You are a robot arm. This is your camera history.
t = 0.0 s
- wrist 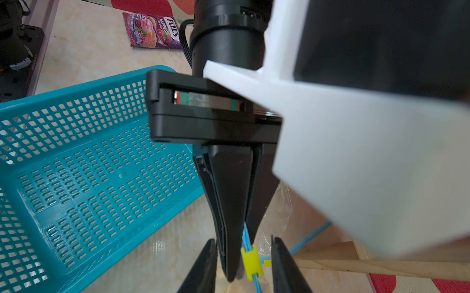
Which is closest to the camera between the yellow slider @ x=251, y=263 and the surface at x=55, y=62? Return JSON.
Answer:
{"result": "yellow slider @ x=251, y=263"}
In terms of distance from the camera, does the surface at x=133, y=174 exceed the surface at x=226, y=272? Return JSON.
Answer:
{"result": true}
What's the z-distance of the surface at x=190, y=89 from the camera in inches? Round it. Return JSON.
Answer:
{"result_in": 3}
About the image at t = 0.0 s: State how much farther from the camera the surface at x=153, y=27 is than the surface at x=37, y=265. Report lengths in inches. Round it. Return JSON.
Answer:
{"result_in": 11}
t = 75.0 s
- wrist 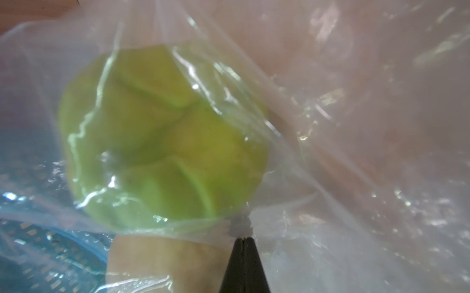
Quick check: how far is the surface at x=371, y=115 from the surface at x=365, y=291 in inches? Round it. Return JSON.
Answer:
{"result_in": 3}
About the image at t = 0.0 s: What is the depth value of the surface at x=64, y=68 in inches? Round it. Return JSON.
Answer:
{"result_in": 17}
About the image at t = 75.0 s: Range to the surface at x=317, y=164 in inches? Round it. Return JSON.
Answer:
{"result_in": 3}
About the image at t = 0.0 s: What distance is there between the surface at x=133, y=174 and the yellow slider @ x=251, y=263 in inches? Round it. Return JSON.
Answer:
{"result_in": 14}
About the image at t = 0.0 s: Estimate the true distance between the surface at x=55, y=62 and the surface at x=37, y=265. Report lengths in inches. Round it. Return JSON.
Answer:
{"result_in": 16}
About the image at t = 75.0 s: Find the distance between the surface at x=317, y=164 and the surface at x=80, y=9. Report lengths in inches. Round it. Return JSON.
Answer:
{"result_in": 8}
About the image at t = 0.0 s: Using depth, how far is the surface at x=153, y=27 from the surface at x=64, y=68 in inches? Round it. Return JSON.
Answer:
{"result_in": 10}
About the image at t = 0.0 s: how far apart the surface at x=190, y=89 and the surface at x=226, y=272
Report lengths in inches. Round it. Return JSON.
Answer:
{"result_in": 4}
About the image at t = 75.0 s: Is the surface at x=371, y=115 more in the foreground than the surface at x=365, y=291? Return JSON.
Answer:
{"result": true}
